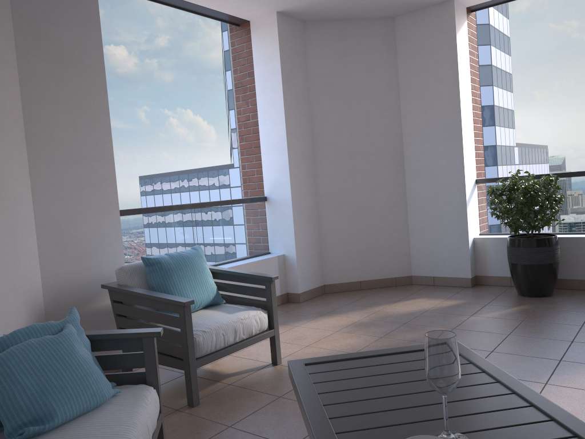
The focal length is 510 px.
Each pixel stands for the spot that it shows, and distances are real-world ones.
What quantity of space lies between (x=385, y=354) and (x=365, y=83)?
398 centimetres

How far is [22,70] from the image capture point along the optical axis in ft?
9.99

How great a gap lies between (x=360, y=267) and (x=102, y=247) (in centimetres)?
293

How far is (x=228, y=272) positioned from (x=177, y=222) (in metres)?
1.06

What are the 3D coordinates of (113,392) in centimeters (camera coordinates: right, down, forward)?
(-68, 66, 193)

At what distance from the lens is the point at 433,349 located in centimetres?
127

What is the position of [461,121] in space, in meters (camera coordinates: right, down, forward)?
(1.70, -0.99, 5.11)

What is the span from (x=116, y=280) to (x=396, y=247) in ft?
10.3

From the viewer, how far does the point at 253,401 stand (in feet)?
9.21

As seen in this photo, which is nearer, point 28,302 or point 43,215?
point 28,302

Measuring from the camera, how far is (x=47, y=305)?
10.3 feet

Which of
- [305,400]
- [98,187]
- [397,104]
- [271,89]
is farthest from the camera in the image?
[397,104]

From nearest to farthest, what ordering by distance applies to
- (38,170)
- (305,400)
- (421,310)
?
1. (305,400)
2. (38,170)
3. (421,310)

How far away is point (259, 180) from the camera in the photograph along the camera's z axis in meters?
5.31

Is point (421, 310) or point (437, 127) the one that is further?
point (437, 127)

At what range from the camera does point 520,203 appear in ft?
14.7

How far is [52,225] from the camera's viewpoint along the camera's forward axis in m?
3.16

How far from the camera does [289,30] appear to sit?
513cm

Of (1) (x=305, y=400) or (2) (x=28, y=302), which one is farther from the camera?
(2) (x=28, y=302)

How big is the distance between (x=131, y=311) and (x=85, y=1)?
6.80ft

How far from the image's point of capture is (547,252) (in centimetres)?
448

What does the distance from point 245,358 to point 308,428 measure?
83.4 inches

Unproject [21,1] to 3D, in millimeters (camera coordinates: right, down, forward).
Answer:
(-1633, -1313, 3051)
